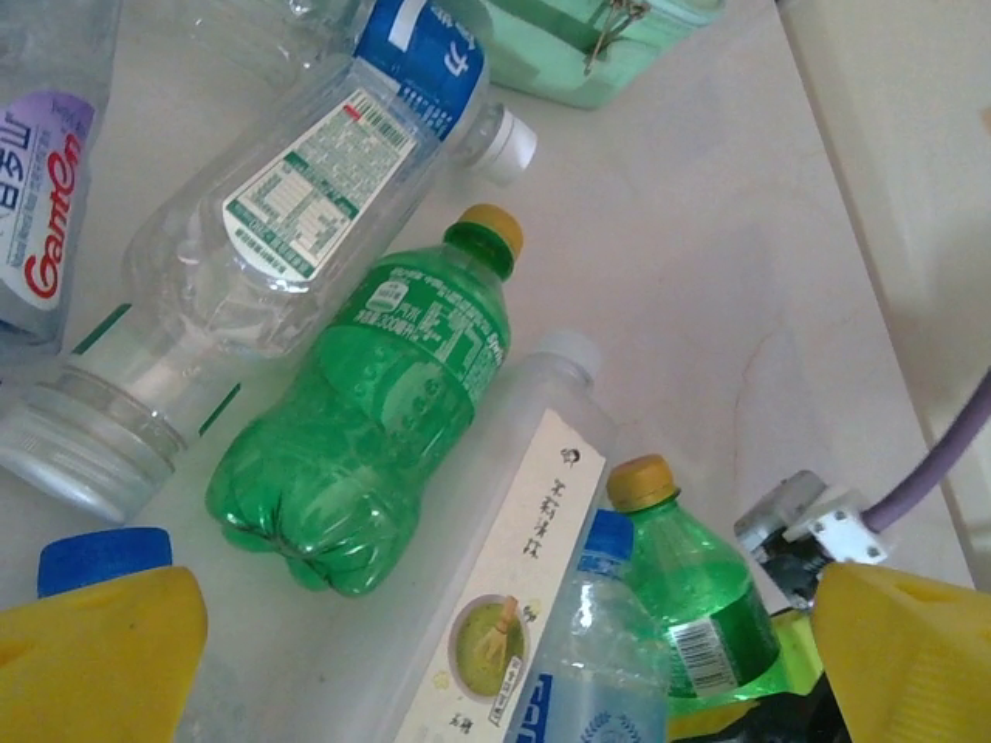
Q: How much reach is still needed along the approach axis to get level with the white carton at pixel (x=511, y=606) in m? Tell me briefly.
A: About 0.069m.
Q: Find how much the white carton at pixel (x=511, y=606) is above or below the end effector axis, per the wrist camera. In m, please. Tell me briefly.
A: 0.076m down in the wrist view.
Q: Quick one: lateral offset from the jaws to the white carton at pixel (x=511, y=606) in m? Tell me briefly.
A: Estimate: 0.003m to the right.
